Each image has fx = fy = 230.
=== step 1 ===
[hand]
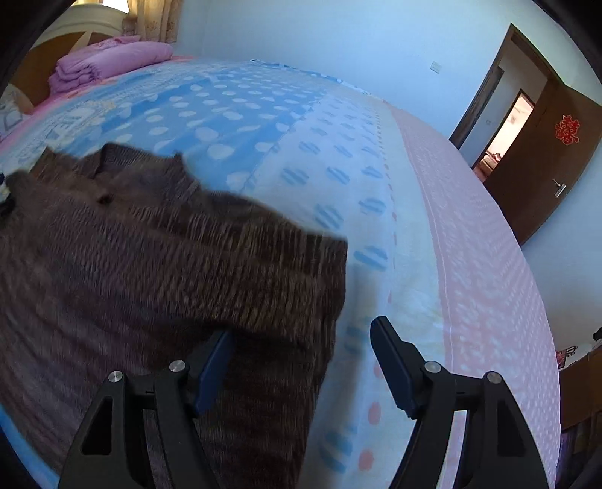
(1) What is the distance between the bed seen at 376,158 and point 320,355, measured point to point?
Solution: 12 inches
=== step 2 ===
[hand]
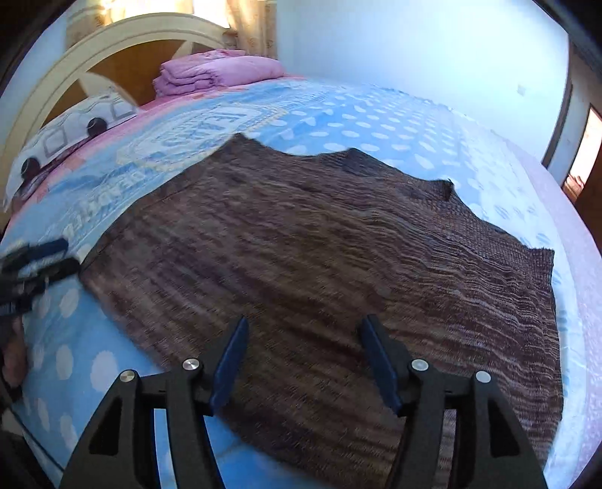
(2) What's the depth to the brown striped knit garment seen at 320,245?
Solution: 6 inches
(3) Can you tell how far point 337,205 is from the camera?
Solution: 8 inches
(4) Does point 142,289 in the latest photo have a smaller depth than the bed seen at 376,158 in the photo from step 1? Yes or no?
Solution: Yes
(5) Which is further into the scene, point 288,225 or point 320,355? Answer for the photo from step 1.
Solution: Point 288,225
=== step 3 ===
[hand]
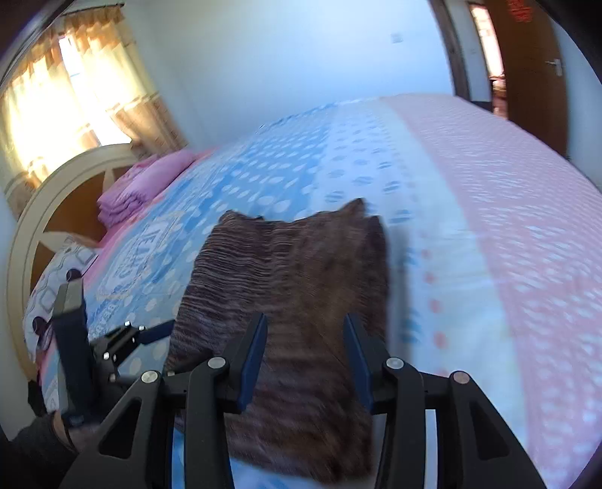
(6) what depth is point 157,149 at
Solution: 50 inches
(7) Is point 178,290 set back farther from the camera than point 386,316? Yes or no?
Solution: Yes
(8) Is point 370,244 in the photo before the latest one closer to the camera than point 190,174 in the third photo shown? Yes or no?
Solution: Yes
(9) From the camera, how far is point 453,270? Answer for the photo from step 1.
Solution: 9 inches
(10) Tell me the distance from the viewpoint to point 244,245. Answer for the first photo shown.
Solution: 6 inches
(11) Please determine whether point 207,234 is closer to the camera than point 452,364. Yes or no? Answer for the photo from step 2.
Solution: No
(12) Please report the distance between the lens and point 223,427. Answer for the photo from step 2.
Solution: 3 inches
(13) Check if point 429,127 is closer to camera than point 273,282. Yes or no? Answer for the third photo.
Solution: No
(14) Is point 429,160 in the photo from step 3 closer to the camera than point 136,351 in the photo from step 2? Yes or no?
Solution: No
